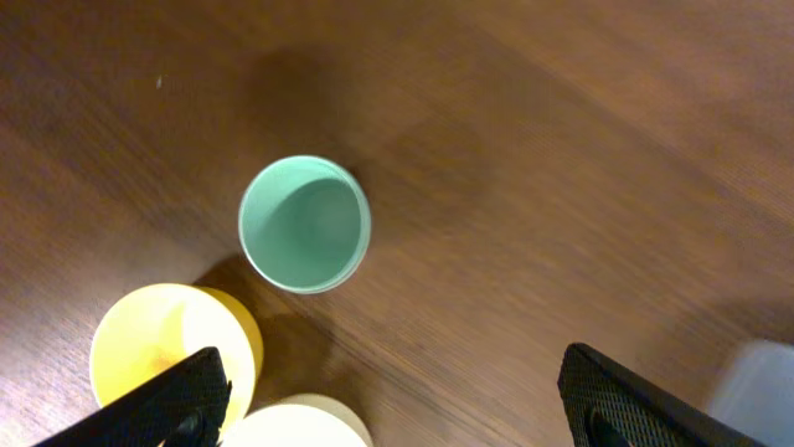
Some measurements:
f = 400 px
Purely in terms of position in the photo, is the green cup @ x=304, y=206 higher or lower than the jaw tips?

higher

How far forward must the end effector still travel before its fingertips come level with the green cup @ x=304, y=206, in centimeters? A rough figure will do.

22

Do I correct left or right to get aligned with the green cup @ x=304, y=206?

left

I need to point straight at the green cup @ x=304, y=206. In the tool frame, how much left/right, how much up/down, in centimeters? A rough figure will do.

7 left / 5 down

